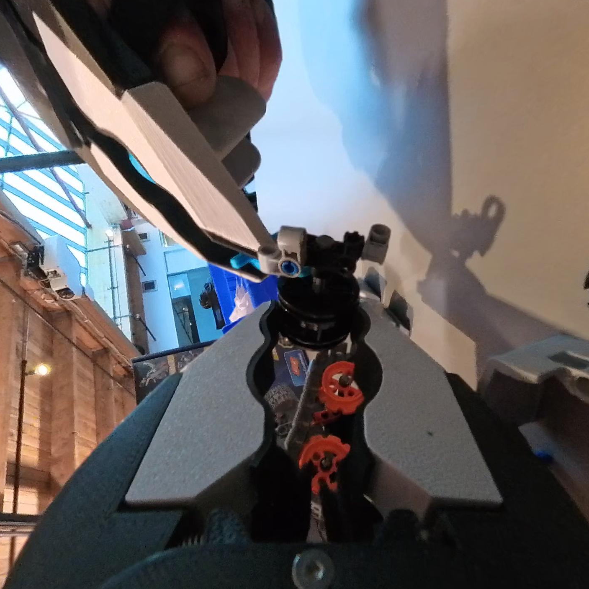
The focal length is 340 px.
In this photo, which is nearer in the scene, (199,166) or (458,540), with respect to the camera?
(458,540)

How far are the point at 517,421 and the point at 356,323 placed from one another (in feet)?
0.20

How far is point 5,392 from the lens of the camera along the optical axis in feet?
11.35

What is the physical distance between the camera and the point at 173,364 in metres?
0.44

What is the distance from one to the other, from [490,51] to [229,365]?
4.41 inches

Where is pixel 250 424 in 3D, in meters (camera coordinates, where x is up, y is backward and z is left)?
(-0.030, -0.075, 0.010)

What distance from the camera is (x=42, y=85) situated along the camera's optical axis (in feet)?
0.49

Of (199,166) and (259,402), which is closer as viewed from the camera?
(259,402)

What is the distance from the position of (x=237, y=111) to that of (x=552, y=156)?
0.355 feet

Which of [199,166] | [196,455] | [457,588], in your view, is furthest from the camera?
[199,166]

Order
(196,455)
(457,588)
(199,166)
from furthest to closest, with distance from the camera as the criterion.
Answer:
(199,166)
(196,455)
(457,588)

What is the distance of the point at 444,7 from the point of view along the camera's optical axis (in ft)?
0.37

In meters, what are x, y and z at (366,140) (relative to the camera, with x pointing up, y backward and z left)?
(0.073, -0.176, -0.037)

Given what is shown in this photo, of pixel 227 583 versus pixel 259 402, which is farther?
pixel 259 402

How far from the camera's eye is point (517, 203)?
96 mm

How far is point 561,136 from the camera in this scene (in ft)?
0.27

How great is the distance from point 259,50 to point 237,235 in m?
0.11

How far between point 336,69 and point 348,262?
0.432 feet

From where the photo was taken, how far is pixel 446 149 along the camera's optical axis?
0.398ft

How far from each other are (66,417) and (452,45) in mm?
5614

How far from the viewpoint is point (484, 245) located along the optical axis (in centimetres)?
11.0

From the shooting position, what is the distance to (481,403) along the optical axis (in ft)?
0.25

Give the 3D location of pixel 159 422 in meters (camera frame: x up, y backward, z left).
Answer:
(-0.030, -0.077, 0.031)
